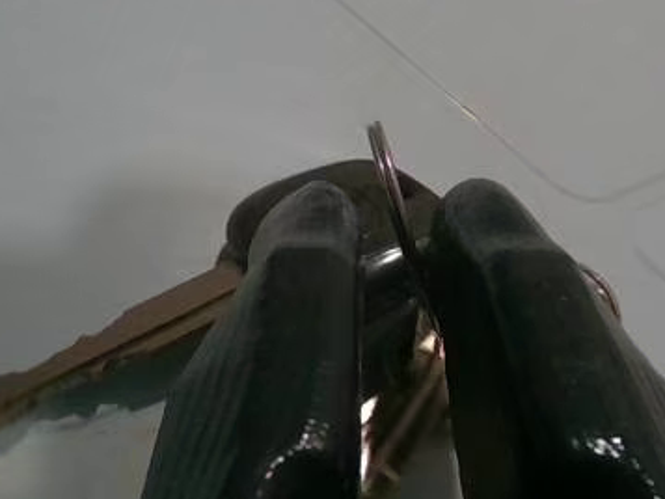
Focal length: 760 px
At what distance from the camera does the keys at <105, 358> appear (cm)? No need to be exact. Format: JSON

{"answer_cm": 11}

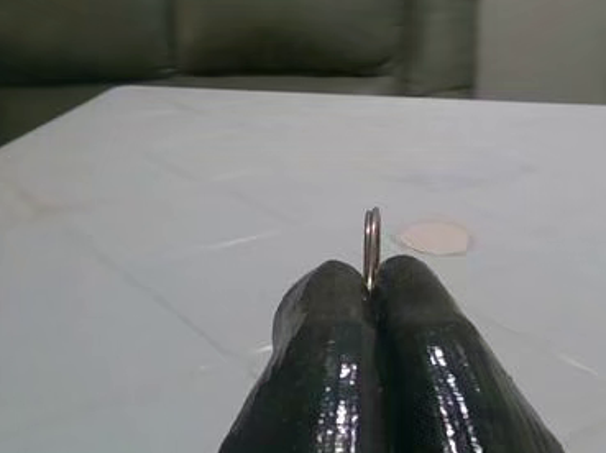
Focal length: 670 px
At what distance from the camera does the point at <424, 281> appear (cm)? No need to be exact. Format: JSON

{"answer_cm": 9}

